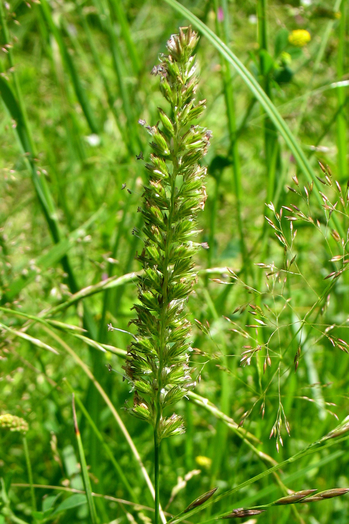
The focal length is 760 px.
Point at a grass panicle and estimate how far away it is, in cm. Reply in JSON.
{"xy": [168, 243], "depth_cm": 12.2}
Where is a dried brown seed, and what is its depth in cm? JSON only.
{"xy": [294, 497], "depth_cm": 11.5}
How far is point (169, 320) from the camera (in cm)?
12.4
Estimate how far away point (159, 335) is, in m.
0.124
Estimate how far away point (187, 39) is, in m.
0.120
